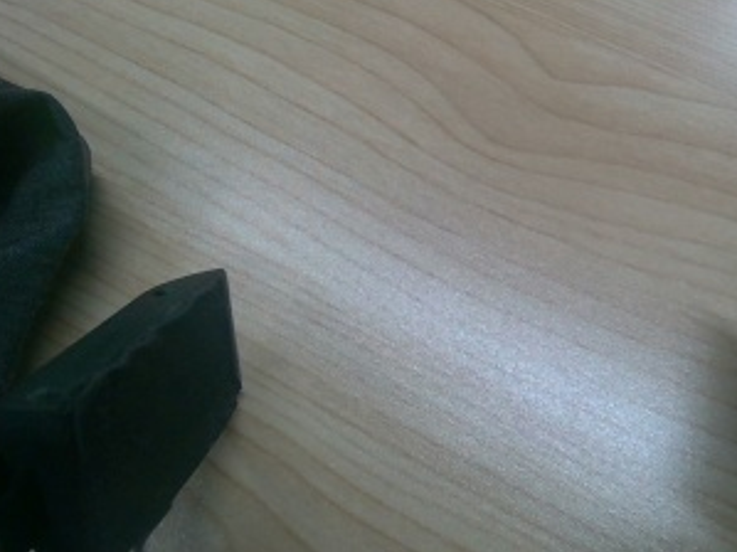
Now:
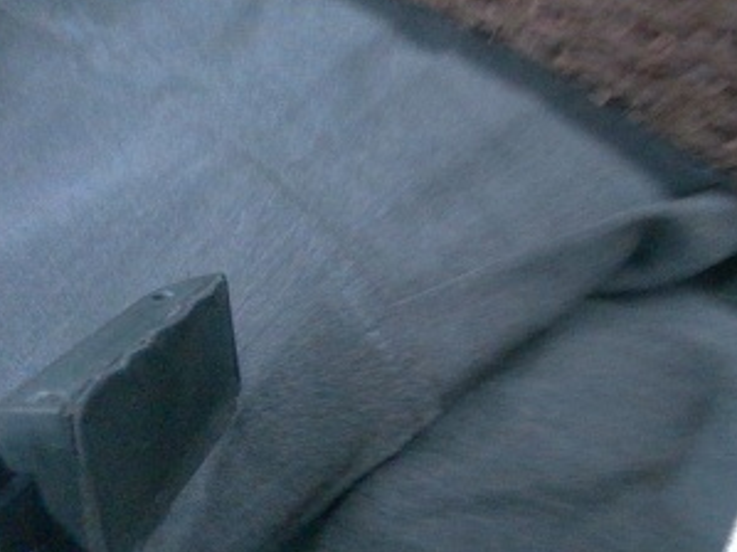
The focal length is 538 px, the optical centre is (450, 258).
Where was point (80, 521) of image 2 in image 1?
on the gripper
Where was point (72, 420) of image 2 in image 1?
on the gripper
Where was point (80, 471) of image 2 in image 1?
on the gripper
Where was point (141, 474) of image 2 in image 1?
on the gripper
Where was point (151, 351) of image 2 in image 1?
on the gripper
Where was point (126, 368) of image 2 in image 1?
on the gripper
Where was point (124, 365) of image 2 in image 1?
on the gripper
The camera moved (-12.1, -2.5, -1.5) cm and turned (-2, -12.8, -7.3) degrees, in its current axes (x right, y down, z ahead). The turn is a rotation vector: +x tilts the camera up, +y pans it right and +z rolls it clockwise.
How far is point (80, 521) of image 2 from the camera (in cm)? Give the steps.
In image 1: it moves with the camera, so can't triangulate
Depth by eye ≈ 5.5 cm
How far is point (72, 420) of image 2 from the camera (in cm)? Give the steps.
In image 1: it moves with the camera, so can't triangulate
Depth by eye ≈ 5.3 cm
